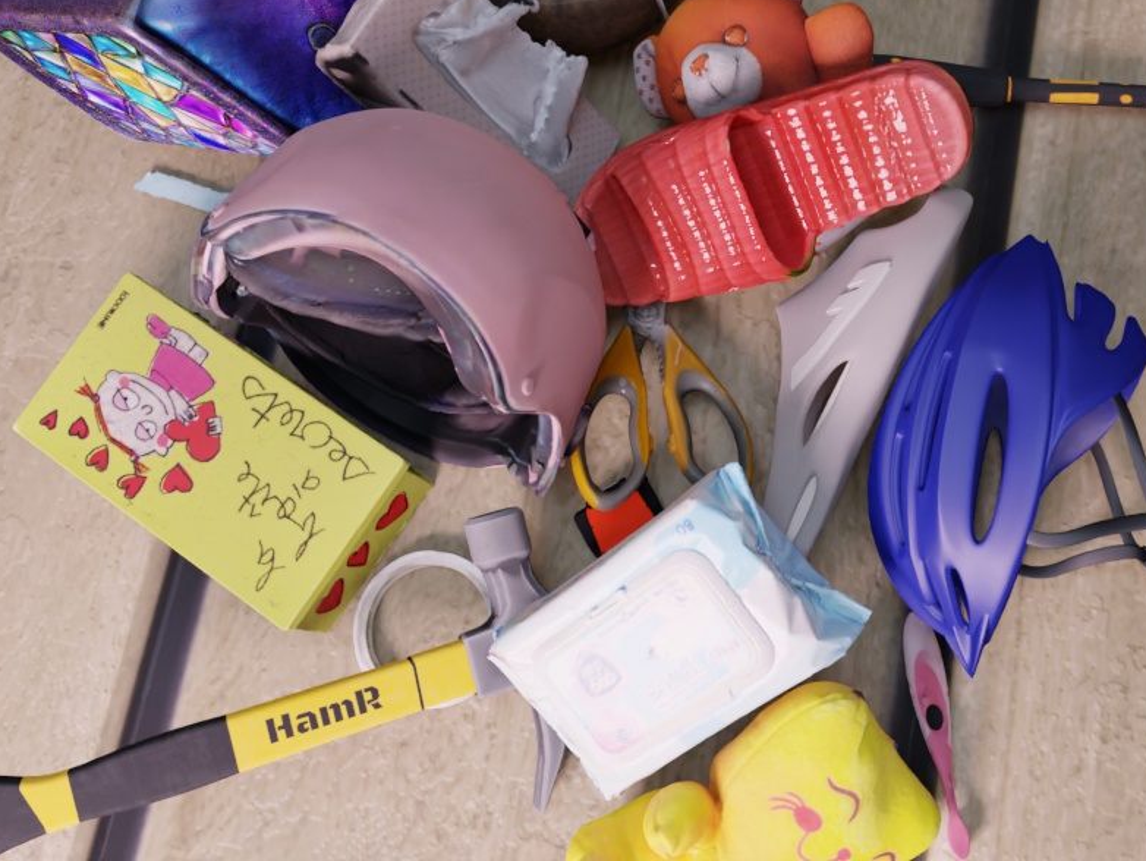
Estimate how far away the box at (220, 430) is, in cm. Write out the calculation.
Opposite edges: (69, 347), (373, 567)
Actual span parallel to the image plane ~ 22.8 cm
Apparent span = sqrt((373 - 69)**2 + (567 - 347)**2) = 375 px
Focal length ~ 1340 px
Distance from the camera = focal length * actual span / apparent span = 1340 * 22.8 / 375 = 81.5 cm
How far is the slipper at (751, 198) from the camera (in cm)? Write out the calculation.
Opposite edges: (593, 243), (973, 132)
Actual span parallel to the image plane ~ 22.2 cm
Apparent span = sqrt((973 - 593)**2 + (243 - 132)**2) = 396 px
Distance from the camera = focal length * actual span / apparent span = 1340 * 22.2 / 396 = 75.1 cm
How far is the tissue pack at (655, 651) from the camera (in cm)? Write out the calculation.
Opposite edges: (553, 731), (797, 549)
Actual span parallel to the image plane ~ 16.0 cm
Apparent span = sqrt((797 - 553)**2 + (731 - 549)**2) = 304 px
Distance from the camera = focal length * actual span / apparent span = 1340 * 16.0 / 304 = 70.5 cm
